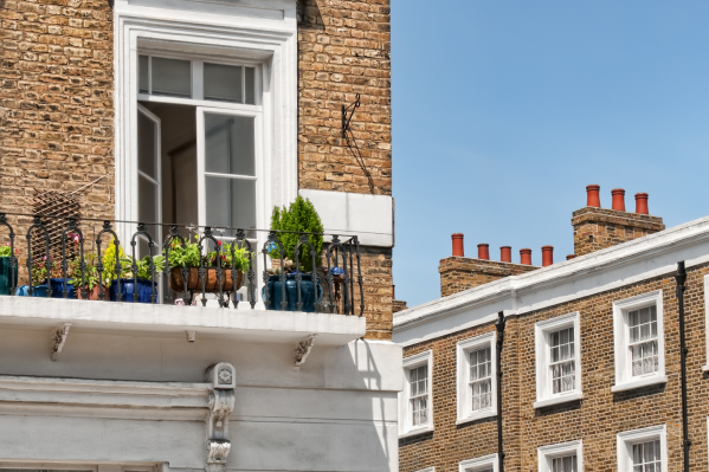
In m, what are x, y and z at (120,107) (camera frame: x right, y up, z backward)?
(-1.93, 1.06, -14.44)

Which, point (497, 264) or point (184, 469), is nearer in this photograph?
point (184, 469)

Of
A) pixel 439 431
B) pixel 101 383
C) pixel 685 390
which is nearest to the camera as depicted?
pixel 101 383

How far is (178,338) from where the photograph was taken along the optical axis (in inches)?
549

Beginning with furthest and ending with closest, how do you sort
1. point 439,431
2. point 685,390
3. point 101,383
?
point 439,431 → point 685,390 → point 101,383

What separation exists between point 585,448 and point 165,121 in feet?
77.9

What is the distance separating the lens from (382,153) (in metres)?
15.2

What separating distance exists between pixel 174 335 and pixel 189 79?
2.42 metres

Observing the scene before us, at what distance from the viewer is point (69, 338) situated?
13.6m

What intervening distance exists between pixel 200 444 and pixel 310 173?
255 centimetres

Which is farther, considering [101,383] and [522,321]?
[522,321]

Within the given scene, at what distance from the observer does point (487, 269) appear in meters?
44.3

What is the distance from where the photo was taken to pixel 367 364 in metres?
14.7

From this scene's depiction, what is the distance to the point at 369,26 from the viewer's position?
50.6ft

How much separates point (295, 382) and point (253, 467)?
78cm

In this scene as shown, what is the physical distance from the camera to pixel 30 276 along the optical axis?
1363cm

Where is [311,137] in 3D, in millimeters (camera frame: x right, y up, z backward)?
(-365, 840, -15028)

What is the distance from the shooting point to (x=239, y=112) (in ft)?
49.5

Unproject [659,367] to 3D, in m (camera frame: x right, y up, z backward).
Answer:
(6.20, -2.67, -35.67)

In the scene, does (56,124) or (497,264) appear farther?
(497,264)

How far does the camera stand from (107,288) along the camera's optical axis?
13791 millimetres

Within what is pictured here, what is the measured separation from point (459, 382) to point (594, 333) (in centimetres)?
451

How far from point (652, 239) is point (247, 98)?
21866mm
